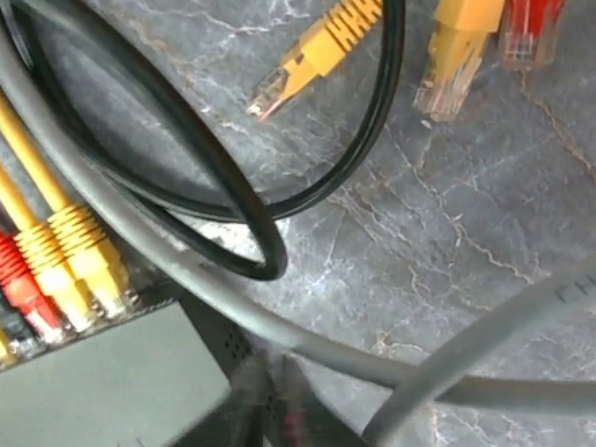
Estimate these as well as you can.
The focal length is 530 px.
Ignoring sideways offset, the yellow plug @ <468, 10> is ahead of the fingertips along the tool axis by 49 millimeters.
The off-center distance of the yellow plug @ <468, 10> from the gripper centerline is 47 millimeters to the right.
